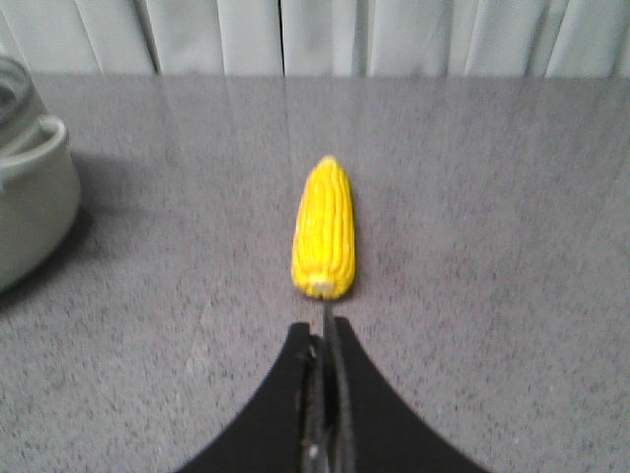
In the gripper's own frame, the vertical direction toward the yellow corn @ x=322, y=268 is down.
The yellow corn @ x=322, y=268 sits 25 centimeters from the gripper's fingertips.
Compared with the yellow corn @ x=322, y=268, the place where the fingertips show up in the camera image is lower.
